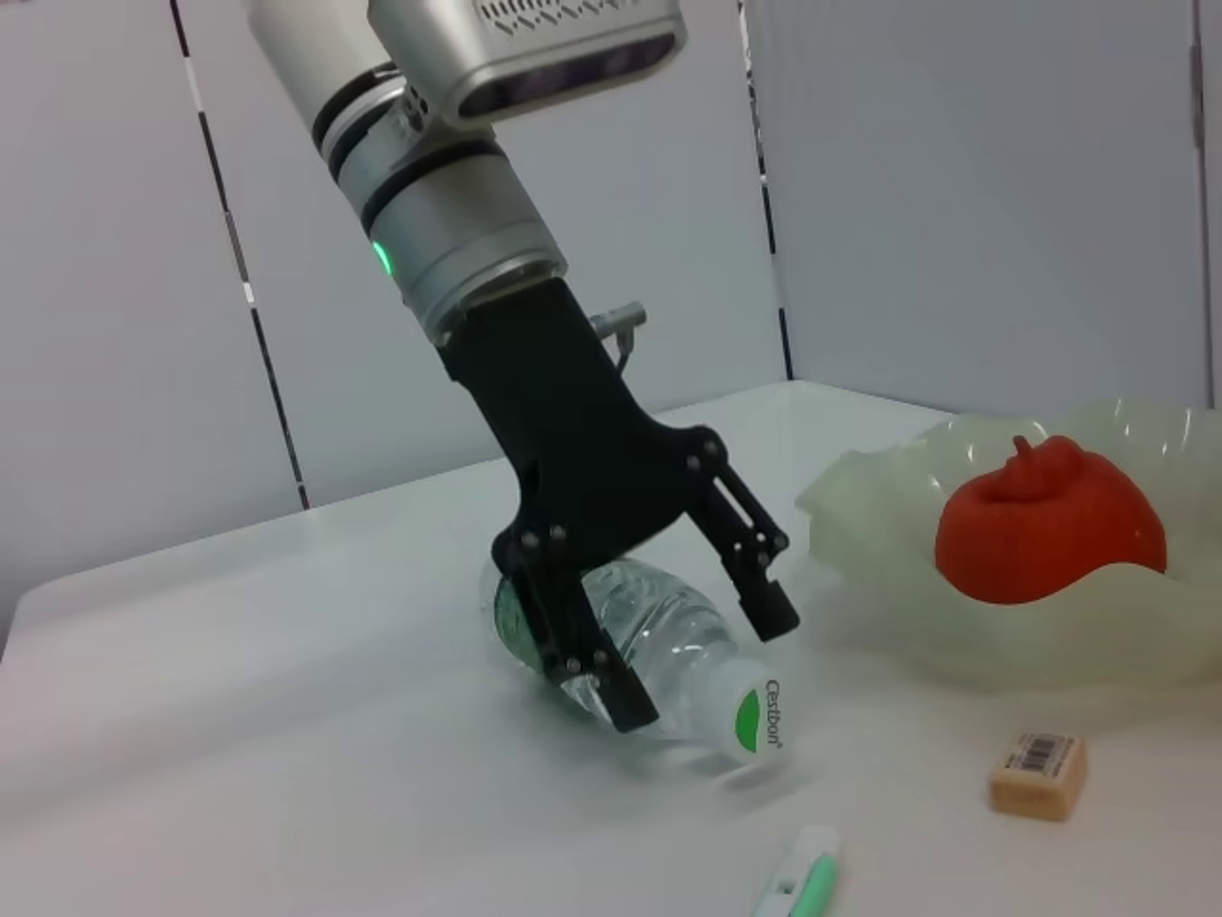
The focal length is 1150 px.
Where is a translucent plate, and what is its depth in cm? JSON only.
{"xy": [1131, 625], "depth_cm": 38.2}
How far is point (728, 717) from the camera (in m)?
0.381
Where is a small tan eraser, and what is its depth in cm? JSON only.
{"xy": [1037, 782], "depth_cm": 34.7}
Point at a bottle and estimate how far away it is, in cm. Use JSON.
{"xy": [715, 696], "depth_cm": 38.5}
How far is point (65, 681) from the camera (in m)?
0.599
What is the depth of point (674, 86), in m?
0.883
